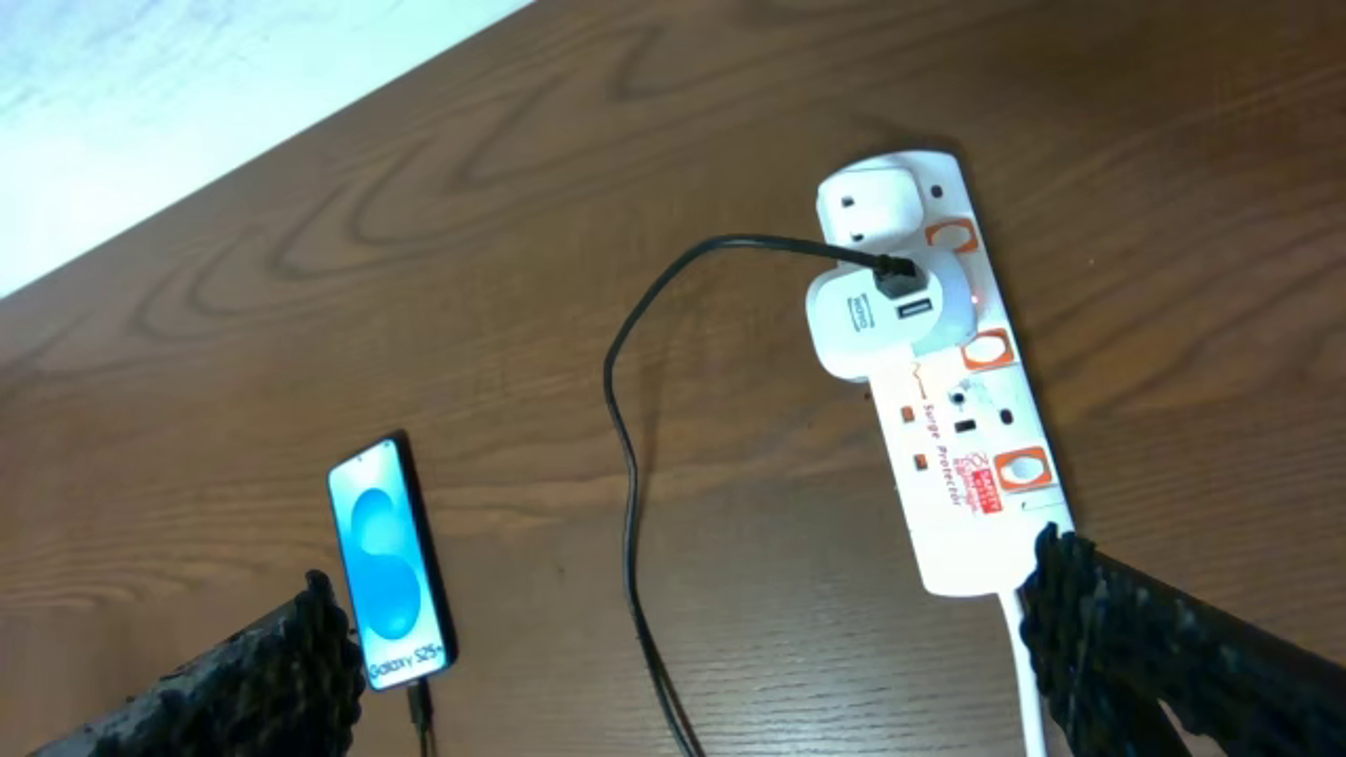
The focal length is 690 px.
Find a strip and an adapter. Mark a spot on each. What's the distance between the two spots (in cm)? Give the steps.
Strip: at (966, 453), depth ≈ 29.8 cm
Adapter: at (865, 326), depth ≈ 29.2 cm
Offset in the image plane ≈ 7.2 cm
Depth offset = 29.8 - 29.2 = 0.6 cm
Straight-line distance = sqrt(offset in the image plane^2 + depth offset^2) = sqrt(7.2^2 + 0.6^2) = 7.2 cm
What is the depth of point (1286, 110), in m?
0.285
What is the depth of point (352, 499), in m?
0.479
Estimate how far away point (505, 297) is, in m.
0.450
